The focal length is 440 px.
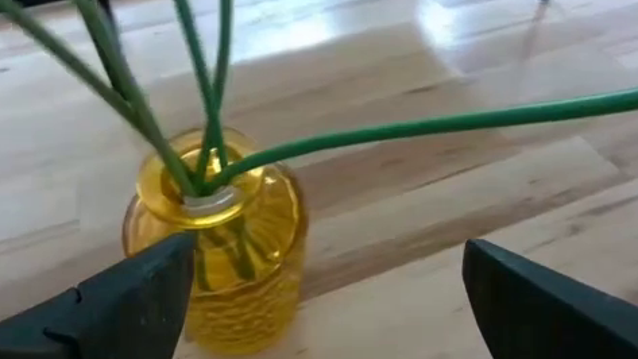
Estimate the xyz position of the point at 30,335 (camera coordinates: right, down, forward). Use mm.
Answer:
(-39, 21, 56)

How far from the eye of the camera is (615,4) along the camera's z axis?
0.428 m

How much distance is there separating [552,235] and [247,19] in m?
0.314

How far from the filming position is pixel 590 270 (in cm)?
23.7

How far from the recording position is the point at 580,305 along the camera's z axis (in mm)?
74

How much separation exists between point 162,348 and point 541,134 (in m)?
0.295

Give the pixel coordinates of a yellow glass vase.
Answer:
[219, 254]

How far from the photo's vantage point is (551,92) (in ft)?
1.108

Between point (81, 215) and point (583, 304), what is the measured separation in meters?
0.264

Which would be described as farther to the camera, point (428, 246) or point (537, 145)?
point (537, 145)

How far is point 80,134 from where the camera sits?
1.004 feet

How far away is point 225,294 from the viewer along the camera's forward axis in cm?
15.2

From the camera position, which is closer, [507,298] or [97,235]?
[507,298]

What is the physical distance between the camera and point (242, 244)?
15.1cm

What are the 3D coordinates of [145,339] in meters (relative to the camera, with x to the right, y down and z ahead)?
(-0.032, 0.029, 0.077)

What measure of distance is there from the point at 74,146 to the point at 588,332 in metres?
0.316

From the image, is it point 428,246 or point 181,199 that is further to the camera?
point 428,246

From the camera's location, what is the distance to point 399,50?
376mm
